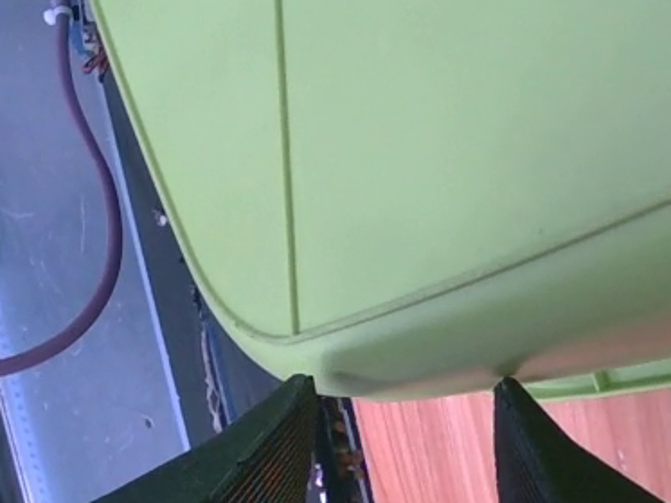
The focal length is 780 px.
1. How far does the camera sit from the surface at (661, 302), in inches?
The camera is 4.4 in from the surface at (661, 302).
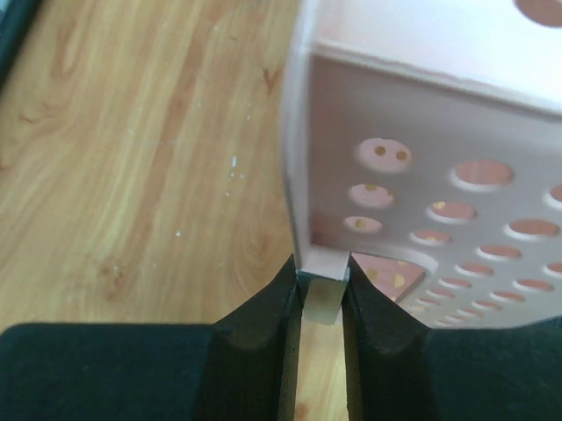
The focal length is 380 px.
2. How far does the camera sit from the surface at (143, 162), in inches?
The camera is 12.0 in from the surface at (143, 162).
